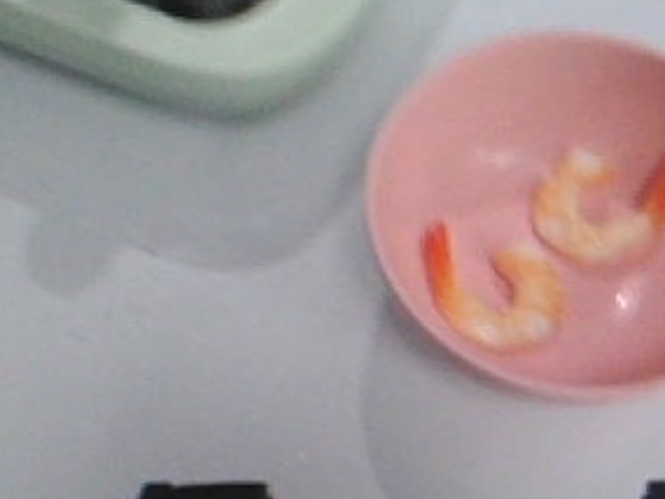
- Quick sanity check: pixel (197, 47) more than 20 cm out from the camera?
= yes
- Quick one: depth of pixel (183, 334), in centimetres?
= 39.0
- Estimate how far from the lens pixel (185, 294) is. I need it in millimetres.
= 396
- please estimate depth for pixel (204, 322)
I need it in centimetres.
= 39.2
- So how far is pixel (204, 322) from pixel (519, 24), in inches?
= 6.9
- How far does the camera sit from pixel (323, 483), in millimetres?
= 367
